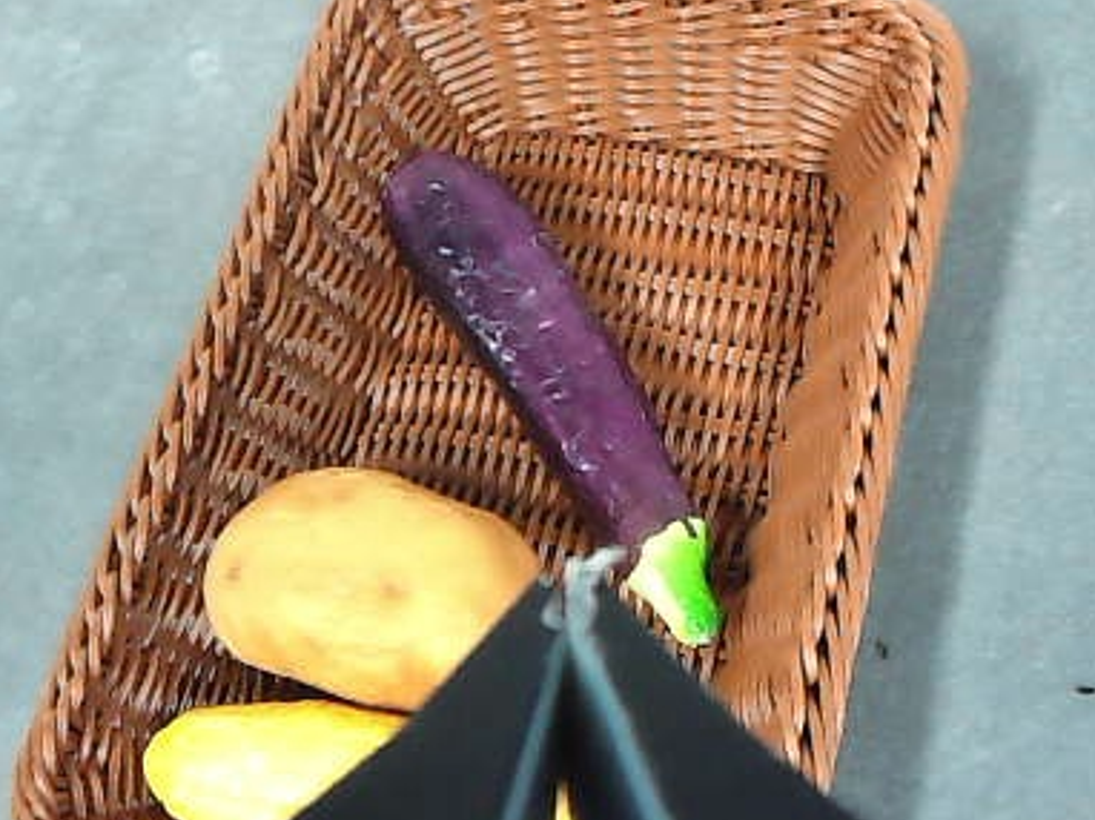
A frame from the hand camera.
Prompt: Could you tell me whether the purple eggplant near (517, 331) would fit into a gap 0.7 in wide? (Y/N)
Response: N.

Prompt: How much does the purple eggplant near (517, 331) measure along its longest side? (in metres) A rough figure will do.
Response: Around 0.15 m.

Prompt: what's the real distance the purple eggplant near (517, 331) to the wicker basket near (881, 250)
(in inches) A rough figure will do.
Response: Around 4 in.

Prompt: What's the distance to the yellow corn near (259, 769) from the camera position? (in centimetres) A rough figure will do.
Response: Around 31 cm.

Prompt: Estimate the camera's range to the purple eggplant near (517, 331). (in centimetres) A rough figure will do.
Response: Around 36 cm.

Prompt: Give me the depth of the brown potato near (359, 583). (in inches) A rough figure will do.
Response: Around 12 in.

